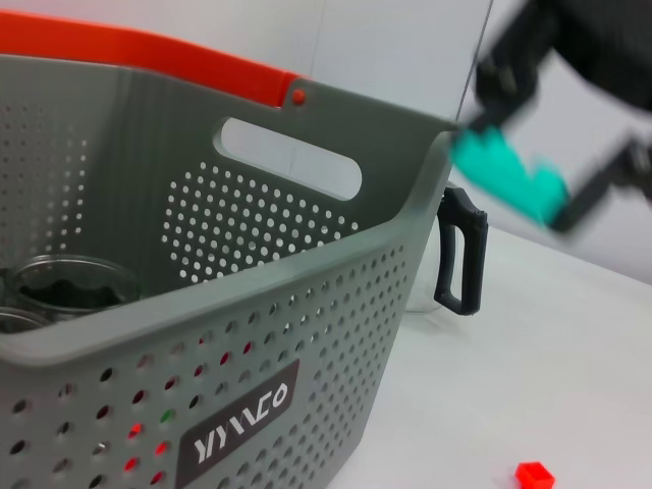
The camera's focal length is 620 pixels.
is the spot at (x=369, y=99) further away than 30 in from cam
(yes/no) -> No.
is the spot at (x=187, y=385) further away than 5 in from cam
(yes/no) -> Yes.
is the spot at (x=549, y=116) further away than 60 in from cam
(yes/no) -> No.
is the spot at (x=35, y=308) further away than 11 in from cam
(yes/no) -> Yes.
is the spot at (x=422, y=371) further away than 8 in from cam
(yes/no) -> Yes.
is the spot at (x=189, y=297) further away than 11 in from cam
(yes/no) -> No.
